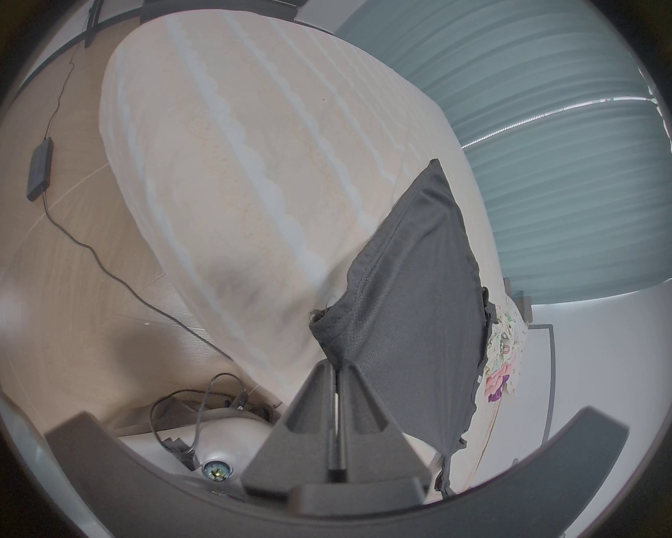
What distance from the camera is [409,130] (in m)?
0.302

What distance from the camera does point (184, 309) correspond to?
0.377m

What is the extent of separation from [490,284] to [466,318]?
0.503 metres

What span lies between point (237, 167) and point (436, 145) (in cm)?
56.2

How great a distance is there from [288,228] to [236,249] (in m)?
0.037

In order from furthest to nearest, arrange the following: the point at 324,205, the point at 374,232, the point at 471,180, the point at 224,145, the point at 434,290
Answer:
the point at 471,180 > the point at 434,290 > the point at 374,232 > the point at 324,205 > the point at 224,145

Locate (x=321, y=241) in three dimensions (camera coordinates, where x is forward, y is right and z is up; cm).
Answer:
(13.7, -1.0, 2.1)

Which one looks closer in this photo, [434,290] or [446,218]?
[434,290]

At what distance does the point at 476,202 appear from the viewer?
691 mm

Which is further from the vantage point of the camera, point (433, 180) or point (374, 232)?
point (433, 180)

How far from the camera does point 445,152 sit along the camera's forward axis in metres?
0.480

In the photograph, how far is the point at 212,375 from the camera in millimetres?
385

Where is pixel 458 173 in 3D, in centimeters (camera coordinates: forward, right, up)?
(53.6, 44.6, 34.3)

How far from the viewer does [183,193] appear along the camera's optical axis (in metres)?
0.089

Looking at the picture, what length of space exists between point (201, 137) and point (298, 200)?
0.268 feet

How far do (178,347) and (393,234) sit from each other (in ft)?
1.752

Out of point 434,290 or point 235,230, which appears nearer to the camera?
point 235,230

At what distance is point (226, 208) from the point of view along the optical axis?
0.099 m

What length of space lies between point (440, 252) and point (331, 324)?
210mm

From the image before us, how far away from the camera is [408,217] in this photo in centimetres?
19.6

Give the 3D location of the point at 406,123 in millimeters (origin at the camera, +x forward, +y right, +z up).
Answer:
(304, 149, 302)

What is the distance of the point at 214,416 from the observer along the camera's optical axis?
234 millimetres

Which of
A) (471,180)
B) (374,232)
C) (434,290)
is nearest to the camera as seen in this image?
(374,232)
